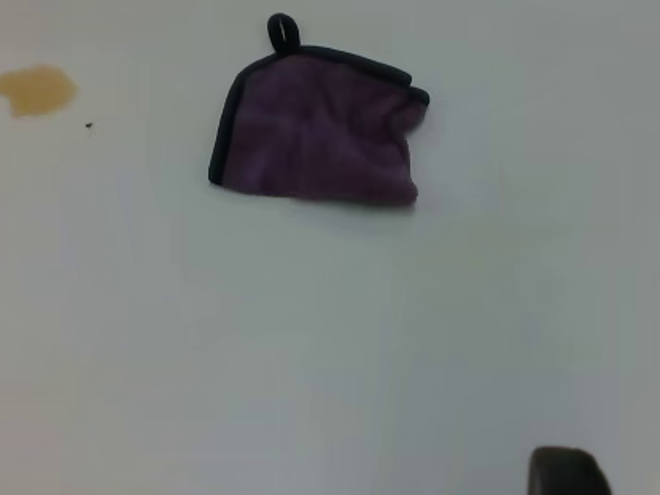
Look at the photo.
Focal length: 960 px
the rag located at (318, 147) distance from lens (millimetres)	567
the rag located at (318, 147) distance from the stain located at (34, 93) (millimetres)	178
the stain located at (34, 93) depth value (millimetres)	595
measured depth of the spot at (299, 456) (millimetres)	483
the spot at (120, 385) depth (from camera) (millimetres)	500
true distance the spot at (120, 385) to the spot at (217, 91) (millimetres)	199
